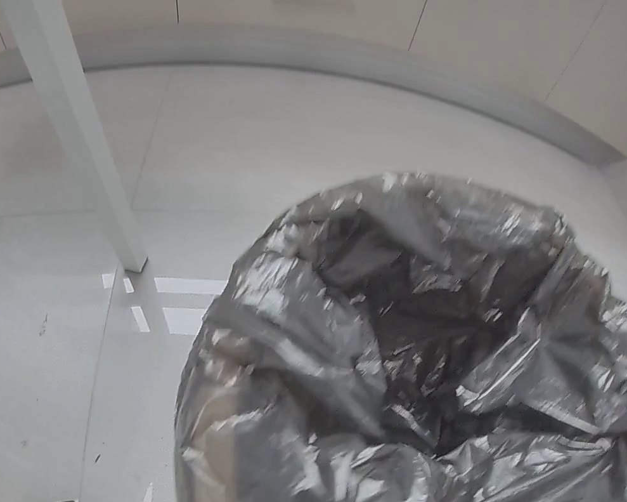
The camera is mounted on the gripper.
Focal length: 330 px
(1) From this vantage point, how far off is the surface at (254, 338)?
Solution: Its depth is about 8.8cm.
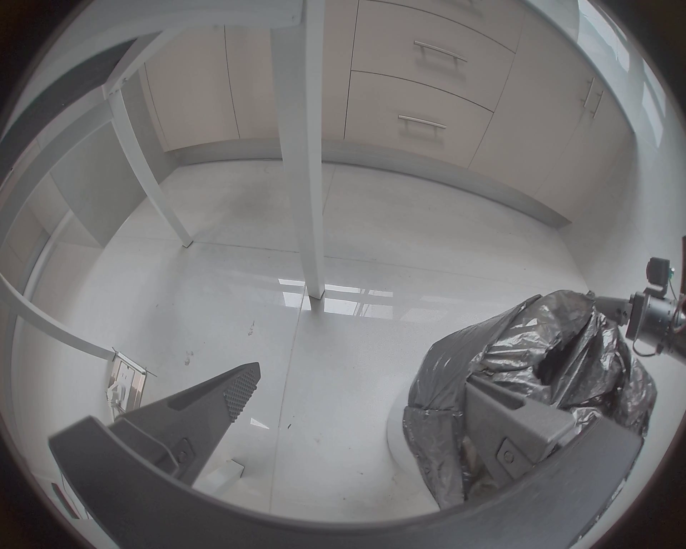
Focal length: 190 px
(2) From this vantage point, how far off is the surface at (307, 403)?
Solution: Its depth is about 24.4cm.
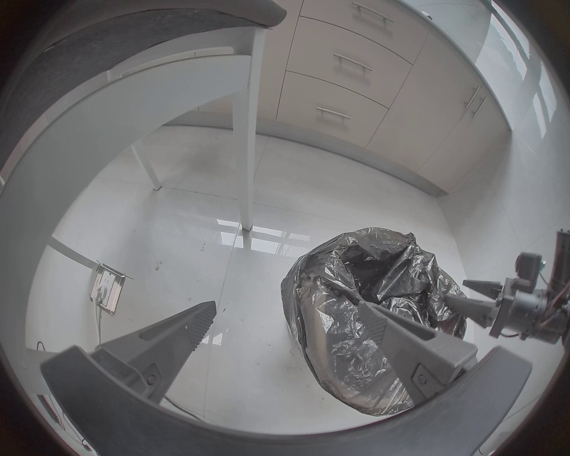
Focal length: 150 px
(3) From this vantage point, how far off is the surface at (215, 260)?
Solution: Its depth is about 37.3cm.
